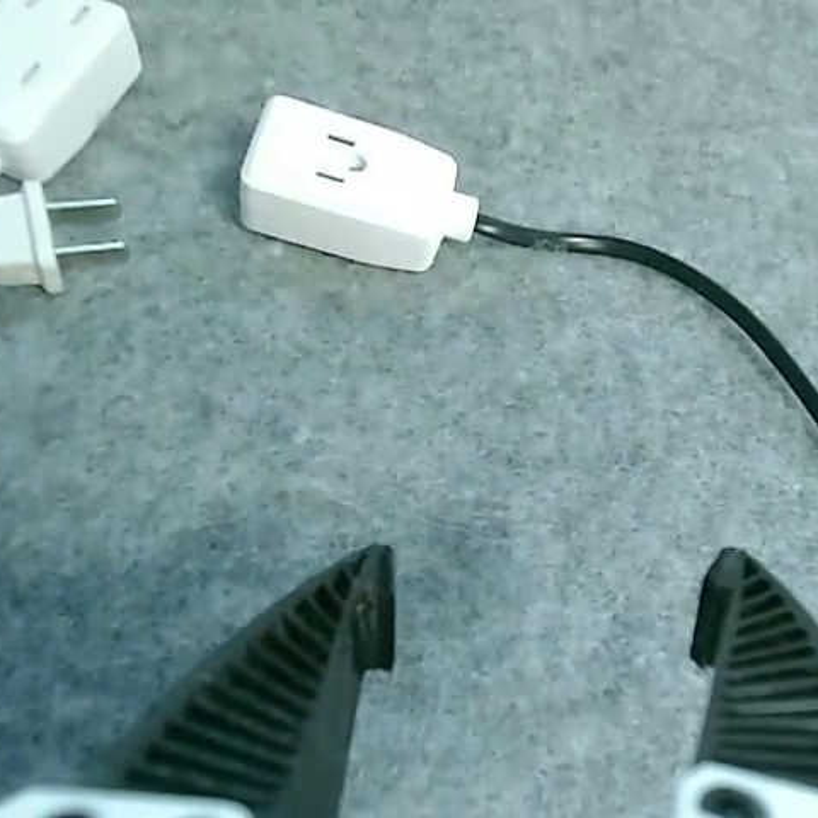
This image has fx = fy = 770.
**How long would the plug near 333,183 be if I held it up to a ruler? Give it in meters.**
0.059 meters

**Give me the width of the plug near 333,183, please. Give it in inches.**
1.4 inches

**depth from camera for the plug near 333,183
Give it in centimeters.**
18.8 centimeters

